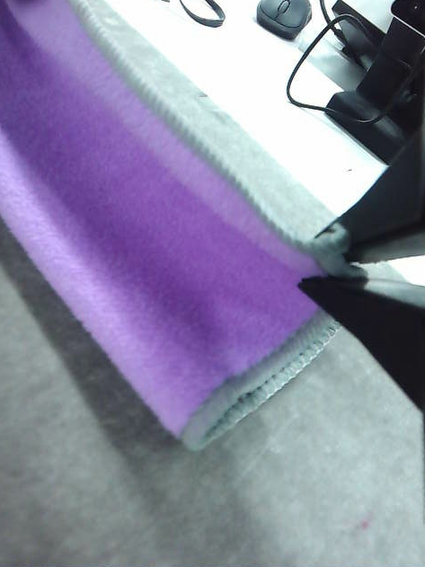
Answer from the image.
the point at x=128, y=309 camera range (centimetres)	15.4
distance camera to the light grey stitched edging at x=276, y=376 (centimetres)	15.6
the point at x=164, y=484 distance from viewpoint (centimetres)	12.5
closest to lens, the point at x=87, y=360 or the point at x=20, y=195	point at x=87, y=360
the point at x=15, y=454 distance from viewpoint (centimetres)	11.6
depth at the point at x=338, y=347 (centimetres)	19.0
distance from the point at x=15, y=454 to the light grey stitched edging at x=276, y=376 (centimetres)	8.9
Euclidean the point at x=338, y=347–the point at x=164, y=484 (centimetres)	10.2
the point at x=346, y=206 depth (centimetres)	27.7
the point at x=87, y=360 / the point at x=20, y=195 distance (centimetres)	7.7
